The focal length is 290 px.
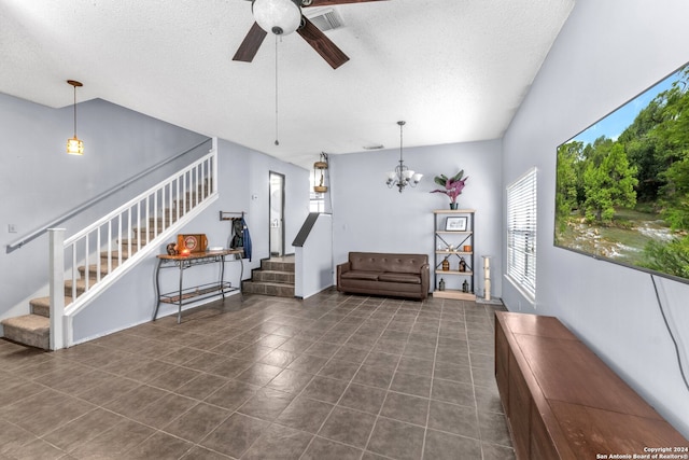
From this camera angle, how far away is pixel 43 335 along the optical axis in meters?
3.26

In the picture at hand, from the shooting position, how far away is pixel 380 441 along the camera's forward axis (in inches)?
74.5

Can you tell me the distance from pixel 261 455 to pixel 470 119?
15.7 ft

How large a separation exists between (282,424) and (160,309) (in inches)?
134

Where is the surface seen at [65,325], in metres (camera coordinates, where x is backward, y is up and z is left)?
(-3.33, -1.11, 3.25)

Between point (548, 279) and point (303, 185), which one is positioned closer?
point (548, 279)

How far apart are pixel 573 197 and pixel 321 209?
701 cm

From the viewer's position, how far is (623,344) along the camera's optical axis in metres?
1.43

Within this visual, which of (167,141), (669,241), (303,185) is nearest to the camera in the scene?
(669,241)

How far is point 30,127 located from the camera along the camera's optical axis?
3818mm

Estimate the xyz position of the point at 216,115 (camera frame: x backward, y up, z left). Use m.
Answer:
(-4.40, 1.75, 1.96)

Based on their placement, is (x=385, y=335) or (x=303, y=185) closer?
(x=385, y=335)

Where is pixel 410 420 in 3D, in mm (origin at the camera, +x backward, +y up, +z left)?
(-2092, -1391, -483)

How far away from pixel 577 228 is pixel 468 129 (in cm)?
360

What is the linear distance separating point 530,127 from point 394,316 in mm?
3122

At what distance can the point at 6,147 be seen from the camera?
3.61 meters

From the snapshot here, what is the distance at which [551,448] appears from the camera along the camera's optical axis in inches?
40.4

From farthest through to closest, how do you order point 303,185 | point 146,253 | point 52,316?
point 303,185
point 146,253
point 52,316

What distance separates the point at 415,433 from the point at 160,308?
415 cm

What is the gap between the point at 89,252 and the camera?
14.3 ft

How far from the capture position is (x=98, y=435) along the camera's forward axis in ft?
6.38

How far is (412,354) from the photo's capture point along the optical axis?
3.16m
